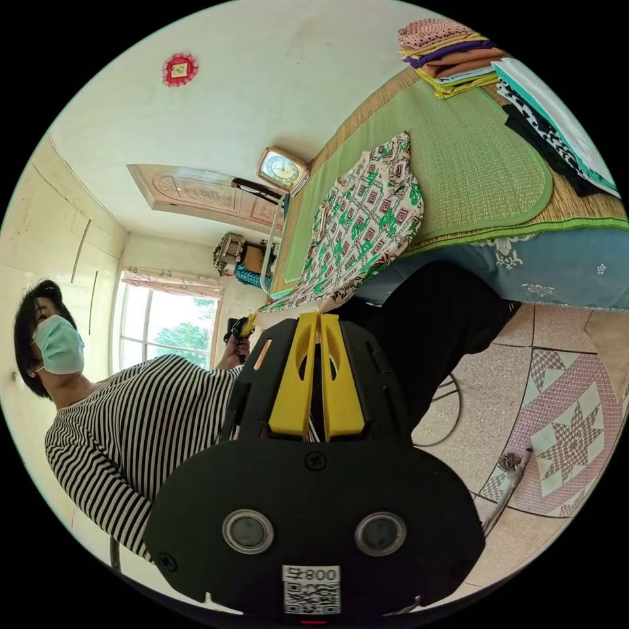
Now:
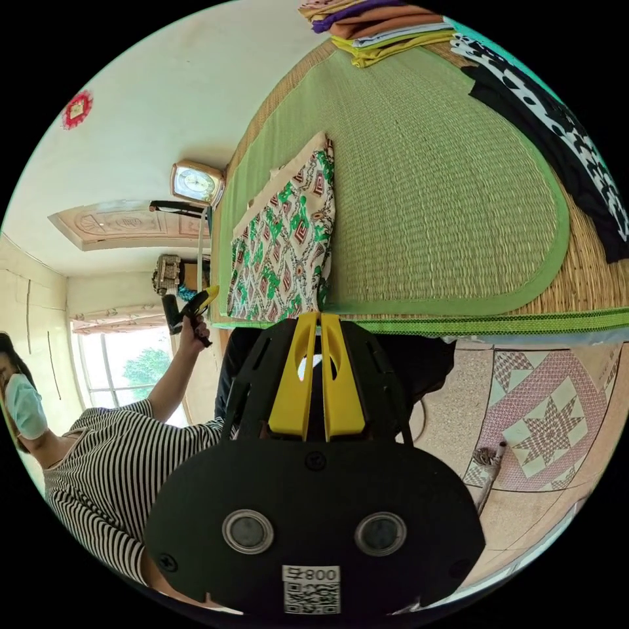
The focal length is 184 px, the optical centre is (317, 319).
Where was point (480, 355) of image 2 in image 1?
[520, 351]
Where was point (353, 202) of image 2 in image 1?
[440, 190]
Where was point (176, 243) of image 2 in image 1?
[245, 224]
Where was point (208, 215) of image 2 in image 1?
[285, 202]
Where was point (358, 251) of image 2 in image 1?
[444, 211]
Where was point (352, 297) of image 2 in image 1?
[440, 236]
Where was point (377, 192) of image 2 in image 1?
[456, 181]
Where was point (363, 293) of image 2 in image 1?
[447, 233]
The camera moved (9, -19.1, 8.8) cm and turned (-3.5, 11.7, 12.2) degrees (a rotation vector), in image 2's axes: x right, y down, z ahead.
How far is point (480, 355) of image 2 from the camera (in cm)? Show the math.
In image 1: (520, 351)
Lens distortion: too large to triangulate
Estimated depth ~ 51.3 cm
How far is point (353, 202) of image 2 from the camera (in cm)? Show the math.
In image 1: (440, 190)
Lens distortion: too large to triangulate
Estimated depth ~ 22.0 cm
